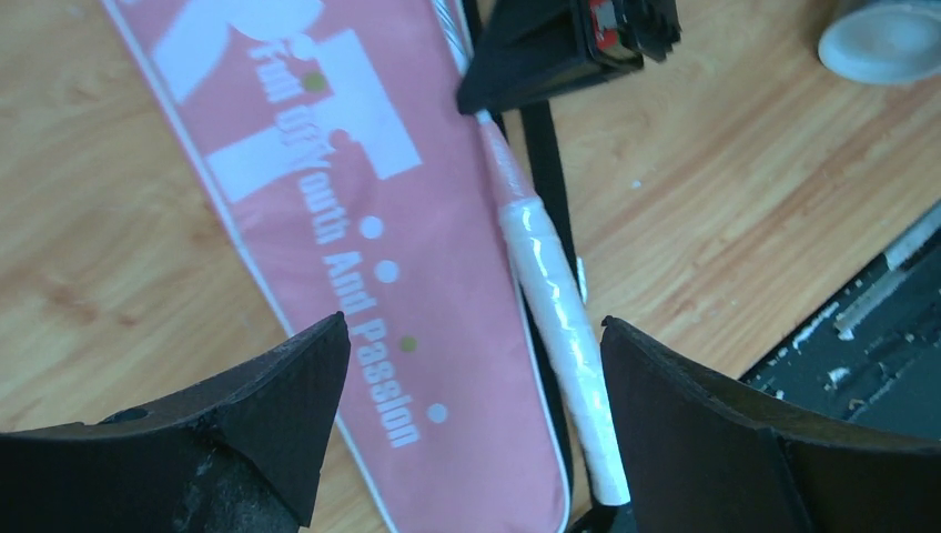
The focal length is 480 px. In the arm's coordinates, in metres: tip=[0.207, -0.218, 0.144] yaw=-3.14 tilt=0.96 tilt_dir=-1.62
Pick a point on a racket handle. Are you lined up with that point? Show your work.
Racket handle: at (550, 289)
Spot straight below the gripper: (458, 316)
Offset right in the image ≈ 0.046 m
Offset up in the image ≈ 0.015 m
Image right, in the arm's axes = (cos(yaw), sin(yaw)) = (cos(-3.14), sin(-3.14)) = (-1.000, -0.002)
Image up, in the arm's axes = (-sin(yaw), cos(yaw)) = (0.002, -1.000)
Move = offset right × image right + offset up × image up = 0.046 × (-1.000, -0.002) + 0.015 × (0.002, -1.000) = (-0.046, -0.015) m
Goal = tip + move = (0.207, -0.218) + (-0.046, -0.015) = (0.161, -0.233) m
Length of the move = √((-0.046)² + (-0.015)²) = 0.048 m
Lined up (within 0.02 m)? 0.048 ≥ 0.02, so no
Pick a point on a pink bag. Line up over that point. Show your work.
Pink bag: at (305, 86)
Spot straight below the gripper: (458, 316)
Offset right in the image ≈ -0.084 m
Offset up in the image ≈ 0.121 m
Image right, in the arm's axes = (cos(yaw), sin(yaw)) = (cos(-3.14), sin(-3.14)) = (-1.000, -0.002)
Image up, in the arm's axes = (-sin(yaw), cos(yaw)) = (0.002, -1.000)
Move = offset right × image right + offset up × image up = -0.084 × (-1.000, -0.002) + 0.121 × (0.002, -1.000) = (0.084, -0.121) m
Goal = tip + move = (0.207, -0.218) + (0.084, -0.121) = (0.291, -0.339) m
Length of the move = √(0.084² + (-0.121)²) = 0.147 m
Already lined up (within 0.02 m)? 0.147 ≥ 0.02, so no
